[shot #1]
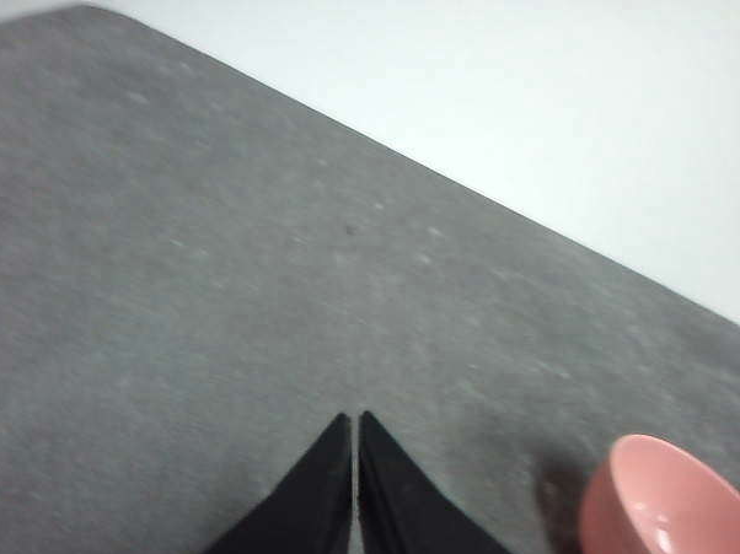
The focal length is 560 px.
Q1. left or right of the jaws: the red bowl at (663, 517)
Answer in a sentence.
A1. In the photo, the red bowl at (663, 517) is found to the right of the gripper.

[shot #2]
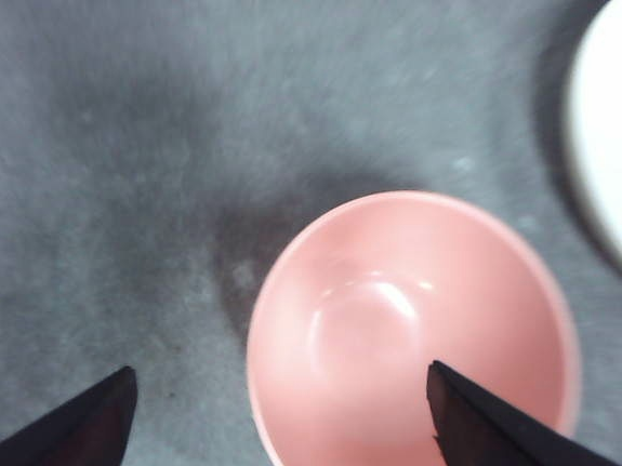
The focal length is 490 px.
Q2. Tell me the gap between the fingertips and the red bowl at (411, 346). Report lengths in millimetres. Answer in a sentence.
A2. The gap between the jaw tips and the red bowl at (411, 346) is about 113 millimeters.

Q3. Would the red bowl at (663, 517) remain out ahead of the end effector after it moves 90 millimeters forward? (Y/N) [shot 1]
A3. Y

